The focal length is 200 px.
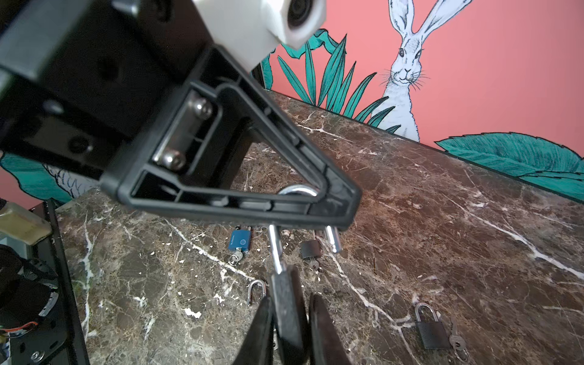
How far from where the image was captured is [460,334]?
0.27m

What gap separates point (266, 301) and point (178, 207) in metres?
0.05

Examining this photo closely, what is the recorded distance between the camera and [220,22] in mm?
98

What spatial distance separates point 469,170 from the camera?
432 mm

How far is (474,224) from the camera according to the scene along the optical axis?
0.36m

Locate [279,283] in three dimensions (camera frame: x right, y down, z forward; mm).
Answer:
(-4, 33, 77)

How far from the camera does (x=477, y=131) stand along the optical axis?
44.1 centimetres

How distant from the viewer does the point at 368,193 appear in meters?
0.43

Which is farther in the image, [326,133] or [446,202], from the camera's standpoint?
[326,133]

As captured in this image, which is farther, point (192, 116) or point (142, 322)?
point (142, 322)

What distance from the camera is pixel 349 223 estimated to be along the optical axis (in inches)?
2.89

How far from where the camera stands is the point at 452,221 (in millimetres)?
366

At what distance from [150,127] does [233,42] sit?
6.6 centimetres

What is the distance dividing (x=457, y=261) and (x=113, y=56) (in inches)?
17.28

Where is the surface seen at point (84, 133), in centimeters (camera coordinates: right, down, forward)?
(-6.6, -1.7, 6.6)

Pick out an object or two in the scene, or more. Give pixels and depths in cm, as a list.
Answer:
- raised padlock (286, 310): 7.3 cm

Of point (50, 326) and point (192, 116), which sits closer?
point (192, 116)

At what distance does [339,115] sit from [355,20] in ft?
0.72
